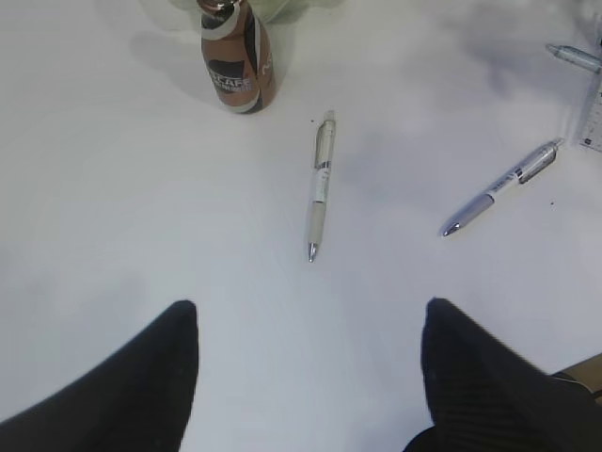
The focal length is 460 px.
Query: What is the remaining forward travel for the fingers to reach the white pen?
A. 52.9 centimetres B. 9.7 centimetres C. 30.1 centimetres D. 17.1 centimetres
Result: C
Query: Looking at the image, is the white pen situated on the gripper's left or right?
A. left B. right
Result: B
